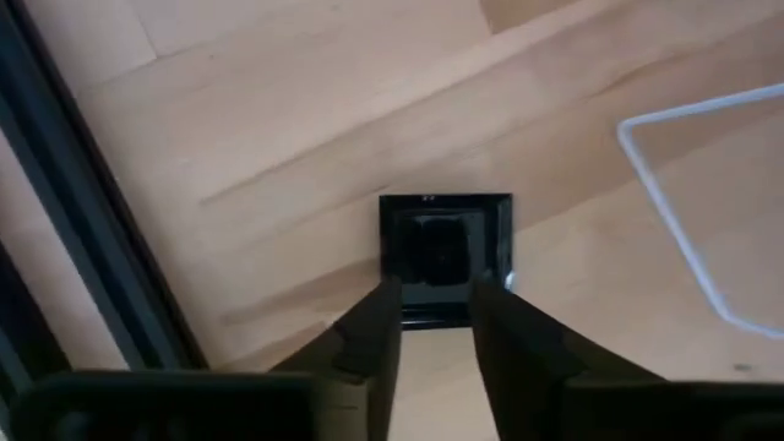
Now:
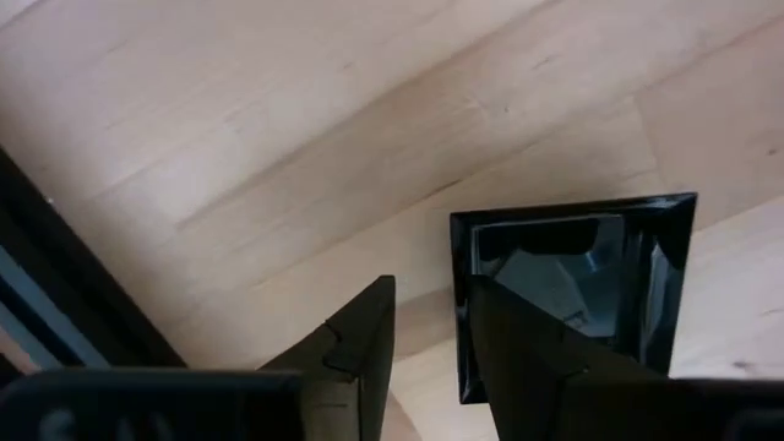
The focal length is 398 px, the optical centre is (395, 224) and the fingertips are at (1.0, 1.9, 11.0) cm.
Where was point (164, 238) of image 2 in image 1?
[190, 210]
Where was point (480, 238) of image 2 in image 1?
[396, 217]
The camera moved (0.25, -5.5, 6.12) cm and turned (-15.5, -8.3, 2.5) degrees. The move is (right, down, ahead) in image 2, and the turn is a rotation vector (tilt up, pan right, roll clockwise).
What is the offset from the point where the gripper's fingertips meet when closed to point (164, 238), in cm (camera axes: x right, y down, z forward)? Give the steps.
Match in image 1: (190, 210)
Lens distortion: small
With the camera's turn undone = (190, 210) rotated by (15.5, 8.3, -2.5) degrees = (249, 110)
Parallax in y = 110 - 238 = -128 px
Pixels from centre = 110 - 224 = -114 px
Depth = (focal length × move down - pixels from centre × move ahead) / parallax = (398 × (-5.5) - (-114) × 6.12) / (-128) = (-2189 - (-697.68)) / (-128) = -1491.32 / (-128) = 11.7 cm
Right of the camera = (x - centre x) × depth / focal length = (164 - 395) × 11.7 / 398 = -6.8 cm
Down from the camera = (y - centre y) × depth / focal length = (238 - 224) × 11.7 / 398 = 0.4 cm
From the fingertips = (right, down, depth) - fingertips = (-6.8, 0.4, 11.7) - (1.0, 1.9, 11.0) = (-7.8, -1.5, 0.7) cm
Would closing now pinch that exact spot? no
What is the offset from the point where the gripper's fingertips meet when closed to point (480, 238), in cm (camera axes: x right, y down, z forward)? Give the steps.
Match in image 1: (396, 217)
Lens distortion: small
With the camera's turn undone = (396, 217) rotated by (15.5, 8.3, -2.5) degrees = (453, 104)
Parallax in y = 104 - 238 = -134 px
Pixels from centre = 104 - 224 = -120 px
Depth = (focal length × move down - pixels from centre × move ahead) / parallax = (398 × (-5.5) - (-120) × 6.12) / (-134) = (-2189 - (-734.4)) / (-134) = -1454.6 / (-134) = 10.9 cm
Right of the camera = (x - centre x) × depth / focal length = (480 - 395) × 10.9 / 398 = 2.3 cm
Down from the camera = (y - centre y) × depth / focal length = (238 - 224) × 10.9 / 398 = 0.4 cm
From the fingertips = (right, down, depth) - fingertips = (2.3, 0.4, 10.9) - (1.0, 1.9, 11.0) = (1.3, -1.5, -0.1) cm
Would closing now pinch that exact spot? maybe
